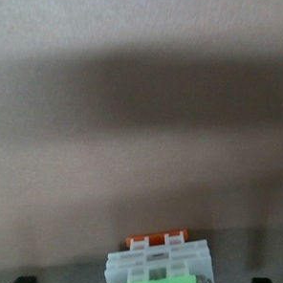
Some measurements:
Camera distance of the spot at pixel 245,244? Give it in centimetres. 14.9 cm.
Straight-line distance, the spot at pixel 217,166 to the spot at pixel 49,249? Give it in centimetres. 7.5 cm.
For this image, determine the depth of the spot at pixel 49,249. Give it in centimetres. 15.1 cm.
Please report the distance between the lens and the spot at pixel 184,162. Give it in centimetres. 13.9 cm.
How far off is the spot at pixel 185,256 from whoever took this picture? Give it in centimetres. 13.4 cm.
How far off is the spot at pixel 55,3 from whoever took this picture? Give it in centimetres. 12.1 cm.
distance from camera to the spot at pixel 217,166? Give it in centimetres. 13.9 cm.
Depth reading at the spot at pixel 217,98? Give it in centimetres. 13.1 cm.
